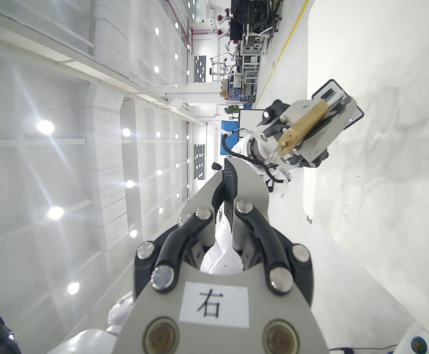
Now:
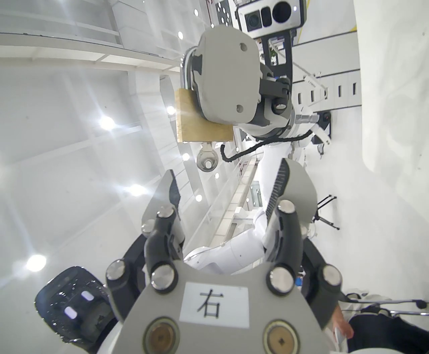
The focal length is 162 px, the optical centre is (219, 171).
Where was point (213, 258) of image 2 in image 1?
hidden
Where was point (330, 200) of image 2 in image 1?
hidden
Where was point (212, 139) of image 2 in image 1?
moved
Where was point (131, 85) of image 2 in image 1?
[89, 97]
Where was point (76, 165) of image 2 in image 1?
out of view
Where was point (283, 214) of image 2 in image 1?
moved
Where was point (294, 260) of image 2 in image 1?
on the gripper
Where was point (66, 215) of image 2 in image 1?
out of view
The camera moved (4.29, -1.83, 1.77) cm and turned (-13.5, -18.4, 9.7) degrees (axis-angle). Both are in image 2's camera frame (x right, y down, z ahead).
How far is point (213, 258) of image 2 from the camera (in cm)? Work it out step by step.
Same point in image 1: hidden, so can't triangulate
Depth by eye ≈ 46.5 cm
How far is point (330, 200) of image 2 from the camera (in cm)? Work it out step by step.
Same point in image 1: hidden, so can't triangulate
Depth by eye ≈ 288.9 cm
